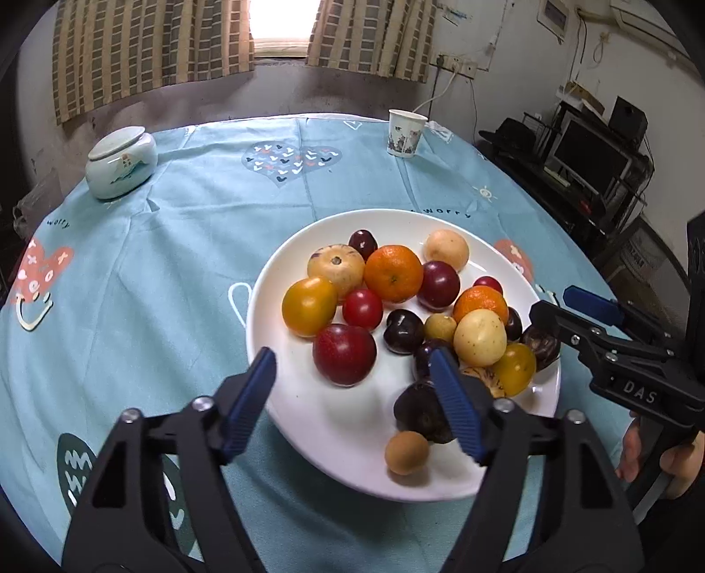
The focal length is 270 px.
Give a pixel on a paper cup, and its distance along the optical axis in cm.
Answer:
(406, 133), 42.6 cm

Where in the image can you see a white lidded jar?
[121,162]

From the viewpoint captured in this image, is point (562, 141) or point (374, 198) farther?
point (562, 141)

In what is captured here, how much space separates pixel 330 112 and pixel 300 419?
1116mm

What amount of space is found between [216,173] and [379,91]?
0.899m

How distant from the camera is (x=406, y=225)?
271mm

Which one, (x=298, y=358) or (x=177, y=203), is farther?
(x=177, y=203)

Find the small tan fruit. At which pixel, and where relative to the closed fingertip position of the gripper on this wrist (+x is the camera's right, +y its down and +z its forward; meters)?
[406,453], offset (0.029, 0.056, -0.012)

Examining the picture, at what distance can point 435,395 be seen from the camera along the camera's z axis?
136 millimetres

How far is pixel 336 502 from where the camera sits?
123mm

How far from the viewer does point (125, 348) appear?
159 mm

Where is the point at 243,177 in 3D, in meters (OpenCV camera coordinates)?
(-0.154, -0.145, 0.344)

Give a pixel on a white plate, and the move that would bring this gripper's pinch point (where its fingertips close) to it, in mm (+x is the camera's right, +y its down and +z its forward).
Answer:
(309, 419), offset (-26, 49, 15)

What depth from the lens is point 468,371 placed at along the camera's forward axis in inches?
6.24

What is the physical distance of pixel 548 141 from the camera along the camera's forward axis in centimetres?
107.4

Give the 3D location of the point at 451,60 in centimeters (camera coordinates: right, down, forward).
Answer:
(43.6, -96.3, 83.9)

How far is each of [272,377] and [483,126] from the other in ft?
4.842

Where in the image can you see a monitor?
(591,154)

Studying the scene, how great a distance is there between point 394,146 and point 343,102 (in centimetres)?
67.9

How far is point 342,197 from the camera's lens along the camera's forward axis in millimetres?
336

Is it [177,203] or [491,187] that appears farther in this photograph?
[491,187]

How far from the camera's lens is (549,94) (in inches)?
35.69
